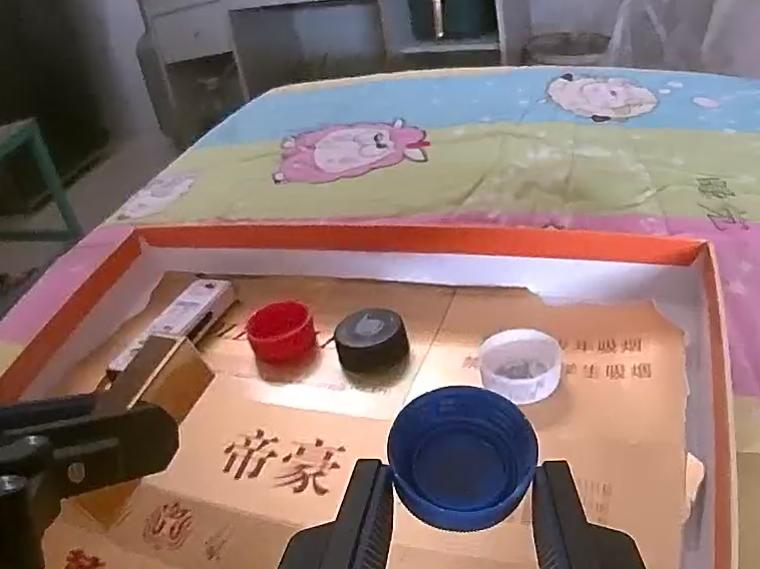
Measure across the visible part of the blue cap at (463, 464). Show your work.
Actual size ≈ 3.1 cm
Opposite edges: (463, 386), (463, 532)
Size in pixels = 532 - 386 = 146 px
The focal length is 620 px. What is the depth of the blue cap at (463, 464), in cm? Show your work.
Depth = focal length × actual size / size in pixels = 620 × 3.1 / 146 = 13.2 cm
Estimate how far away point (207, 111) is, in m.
1.949
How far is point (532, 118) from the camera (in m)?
0.437
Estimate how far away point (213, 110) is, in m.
1.938
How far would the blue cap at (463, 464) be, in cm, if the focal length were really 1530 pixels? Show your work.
Depth = focal length × actual size / size in pixels = 1530 × 3.1 / 146 = 32.5 cm
